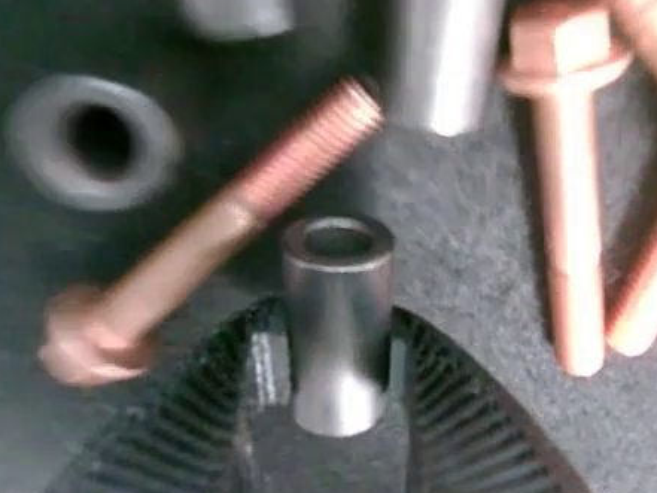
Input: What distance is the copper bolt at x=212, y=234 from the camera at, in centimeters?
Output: 12.7 cm.
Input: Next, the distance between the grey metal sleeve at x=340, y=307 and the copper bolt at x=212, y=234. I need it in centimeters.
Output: It comes to 3.0 cm.
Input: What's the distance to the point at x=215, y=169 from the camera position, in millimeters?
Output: Maybe 134 mm.
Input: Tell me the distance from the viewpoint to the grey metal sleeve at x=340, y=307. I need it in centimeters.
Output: It's roughly 11.3 cm from the lens.
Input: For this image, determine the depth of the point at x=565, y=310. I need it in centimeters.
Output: About 13.6 cm.
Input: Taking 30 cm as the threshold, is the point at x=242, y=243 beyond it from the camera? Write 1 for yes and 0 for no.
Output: 0
